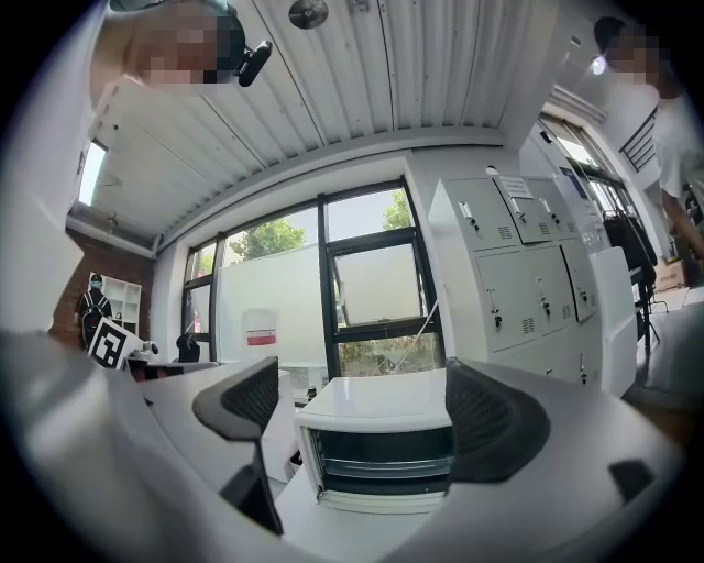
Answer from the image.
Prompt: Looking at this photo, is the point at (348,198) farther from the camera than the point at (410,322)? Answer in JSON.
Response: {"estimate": true}

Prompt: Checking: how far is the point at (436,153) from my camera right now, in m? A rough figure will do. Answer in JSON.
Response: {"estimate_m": 1.3}

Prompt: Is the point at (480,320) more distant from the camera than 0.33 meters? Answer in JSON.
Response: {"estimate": true}

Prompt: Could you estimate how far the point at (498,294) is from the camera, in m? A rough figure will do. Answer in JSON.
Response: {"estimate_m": 0.6}

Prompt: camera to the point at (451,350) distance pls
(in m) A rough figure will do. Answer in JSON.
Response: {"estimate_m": 1.0}

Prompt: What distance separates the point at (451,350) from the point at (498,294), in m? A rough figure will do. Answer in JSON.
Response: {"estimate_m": 0.6}

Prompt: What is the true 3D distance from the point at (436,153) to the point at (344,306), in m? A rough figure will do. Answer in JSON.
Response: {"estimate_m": 1.8}

